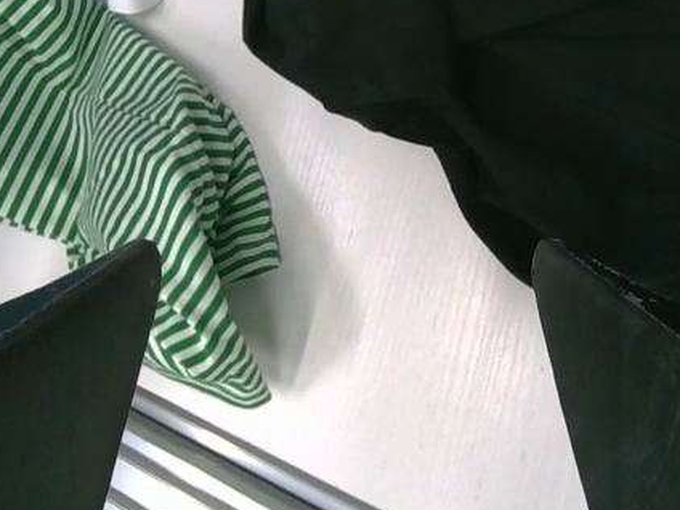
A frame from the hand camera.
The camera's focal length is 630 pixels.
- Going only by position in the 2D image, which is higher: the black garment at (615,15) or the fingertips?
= the black garment at (615,15)
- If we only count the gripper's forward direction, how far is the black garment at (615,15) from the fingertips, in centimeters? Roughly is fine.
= 16
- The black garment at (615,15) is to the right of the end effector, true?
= yes
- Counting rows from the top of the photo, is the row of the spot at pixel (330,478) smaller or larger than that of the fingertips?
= larger
